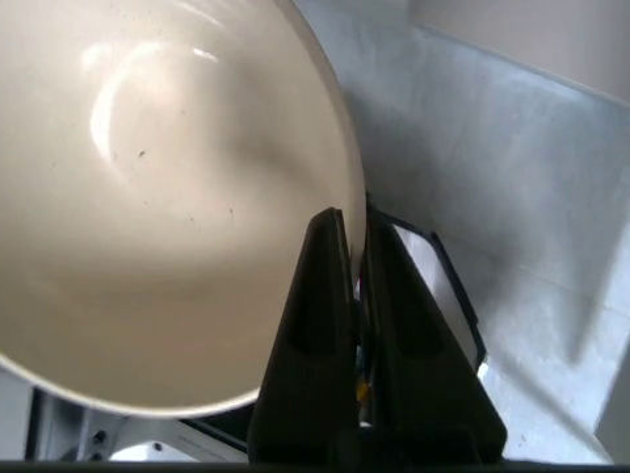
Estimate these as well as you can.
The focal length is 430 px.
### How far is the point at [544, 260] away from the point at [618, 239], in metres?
~0.11m

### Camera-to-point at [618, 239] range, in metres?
~0.64m

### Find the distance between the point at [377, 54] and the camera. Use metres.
~0.68m

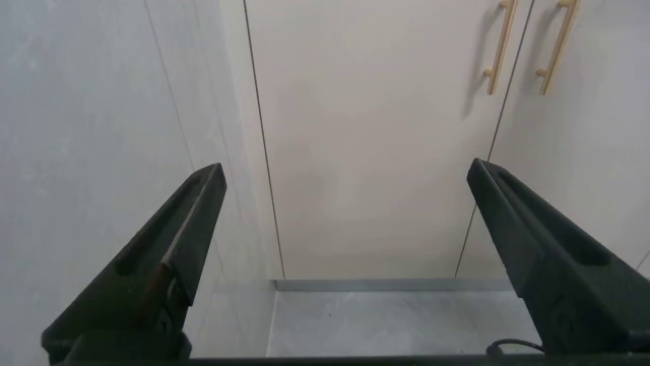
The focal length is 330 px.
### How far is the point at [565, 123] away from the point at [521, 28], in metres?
~0.23m

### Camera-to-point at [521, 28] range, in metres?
~0.57m

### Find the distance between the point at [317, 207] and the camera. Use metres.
~0.77m

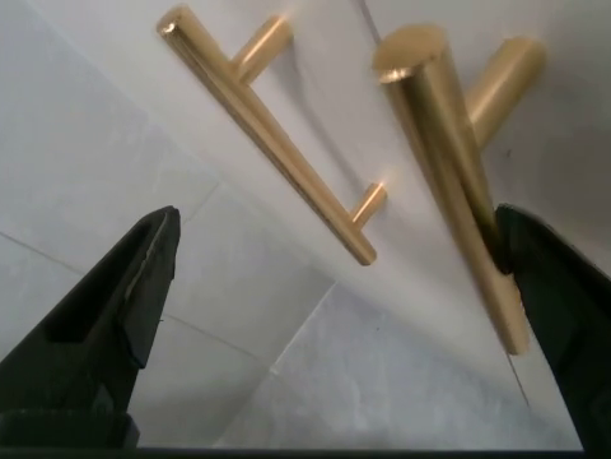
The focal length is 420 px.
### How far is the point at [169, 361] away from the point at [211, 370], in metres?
~0.10m

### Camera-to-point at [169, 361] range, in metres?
~0.73m

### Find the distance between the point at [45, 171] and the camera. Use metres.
~0.50m

